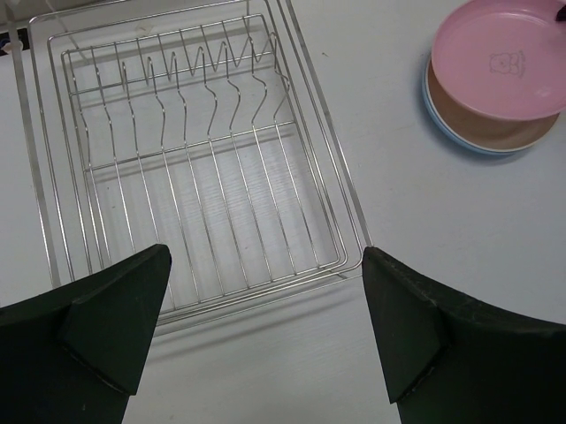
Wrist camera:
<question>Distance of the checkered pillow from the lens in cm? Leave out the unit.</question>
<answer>Checkered pillow not found.</answer>
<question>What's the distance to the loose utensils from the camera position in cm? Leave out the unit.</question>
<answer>Not found.</answer>
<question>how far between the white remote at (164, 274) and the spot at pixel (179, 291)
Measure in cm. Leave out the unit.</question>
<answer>Not in this picture.</answer>
